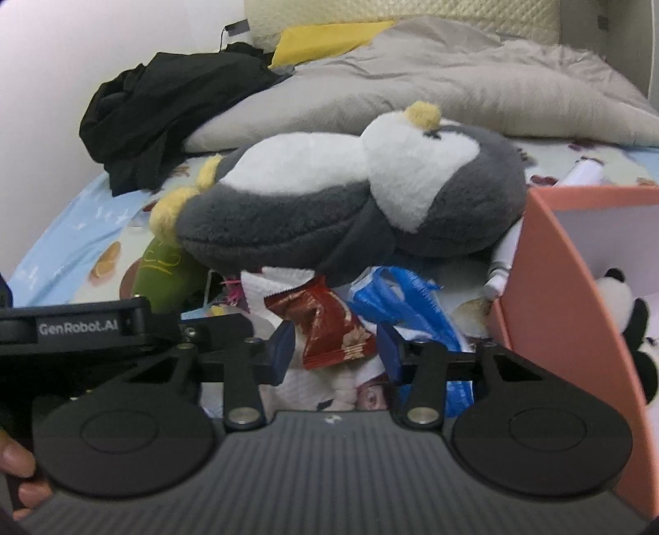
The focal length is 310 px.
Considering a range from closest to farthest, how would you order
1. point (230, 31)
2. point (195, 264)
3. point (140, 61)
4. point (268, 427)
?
1. point (268, 427)
2. point (195, 264)
3. point (140, 61)
4. point (230, 31)

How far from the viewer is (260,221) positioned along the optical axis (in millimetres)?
207

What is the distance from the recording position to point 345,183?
0.727 ft

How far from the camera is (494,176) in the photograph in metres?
0.20

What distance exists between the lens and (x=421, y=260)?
0.886 ft

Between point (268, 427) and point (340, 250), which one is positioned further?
point (340, 250)

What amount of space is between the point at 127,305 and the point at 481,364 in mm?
125

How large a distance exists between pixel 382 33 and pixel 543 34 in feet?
3.67

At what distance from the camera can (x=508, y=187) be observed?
0.647 feet

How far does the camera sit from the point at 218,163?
315 mm

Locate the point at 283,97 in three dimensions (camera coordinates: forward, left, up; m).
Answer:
(0.550, 0.103, 0.316)

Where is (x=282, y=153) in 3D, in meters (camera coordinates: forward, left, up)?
(0.234, 0.042, 0.082)

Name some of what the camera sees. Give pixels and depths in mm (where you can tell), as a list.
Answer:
- grey-and-white plush penguin (354, 202): 221 mm
- blue plastic bag (404, 296): 176 mm
- small panda plush (630, 324)
- pink box (547, 263): 119 mm
- red candy wrapper (329, 324): 170 mm

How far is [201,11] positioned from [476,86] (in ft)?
6.73

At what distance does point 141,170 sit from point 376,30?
1.37m

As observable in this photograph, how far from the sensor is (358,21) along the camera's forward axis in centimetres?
133.0

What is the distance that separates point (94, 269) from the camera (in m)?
0.36

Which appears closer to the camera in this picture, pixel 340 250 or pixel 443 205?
pixel 443 205
